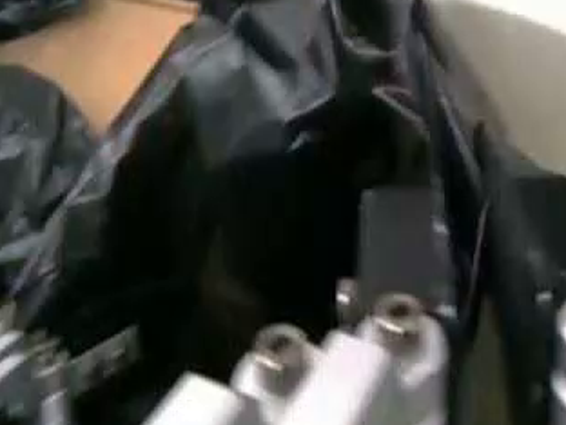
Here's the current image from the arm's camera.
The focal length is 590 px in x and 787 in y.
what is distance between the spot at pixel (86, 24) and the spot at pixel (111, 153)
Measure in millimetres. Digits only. 593
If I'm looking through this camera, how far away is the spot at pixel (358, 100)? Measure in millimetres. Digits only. 136
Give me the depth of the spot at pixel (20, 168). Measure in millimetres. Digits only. 604
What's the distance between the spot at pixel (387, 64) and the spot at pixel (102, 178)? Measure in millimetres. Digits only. 115
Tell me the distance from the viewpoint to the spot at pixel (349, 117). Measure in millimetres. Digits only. 136
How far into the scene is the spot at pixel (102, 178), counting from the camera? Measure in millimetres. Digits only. 212
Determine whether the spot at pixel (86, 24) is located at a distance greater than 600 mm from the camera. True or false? true
